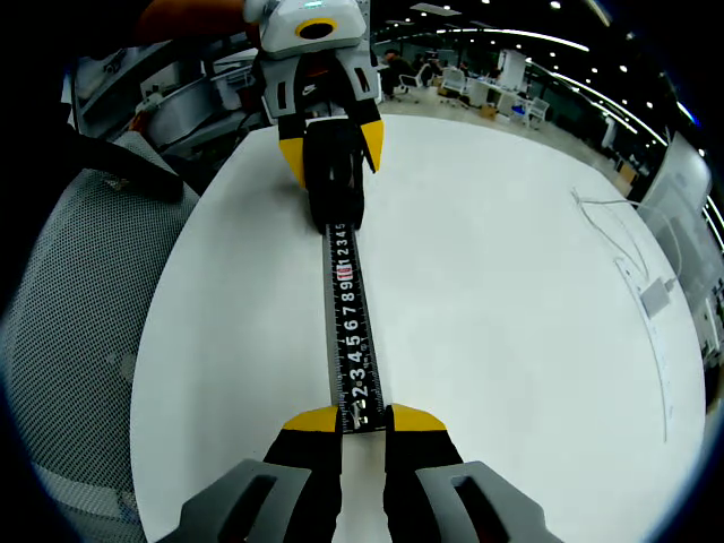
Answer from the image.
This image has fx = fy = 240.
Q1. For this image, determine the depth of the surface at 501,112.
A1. roughly 2803 mm

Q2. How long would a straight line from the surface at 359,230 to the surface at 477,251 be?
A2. roughly 102 mm

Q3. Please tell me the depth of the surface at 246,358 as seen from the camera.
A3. roughly 138 mm

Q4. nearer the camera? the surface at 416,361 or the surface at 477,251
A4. the surface at 416,361

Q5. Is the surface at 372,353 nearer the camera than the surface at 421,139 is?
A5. yes

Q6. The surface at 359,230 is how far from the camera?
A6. roughly 197 mm

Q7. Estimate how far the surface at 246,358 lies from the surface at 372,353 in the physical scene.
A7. roughly 82 mm

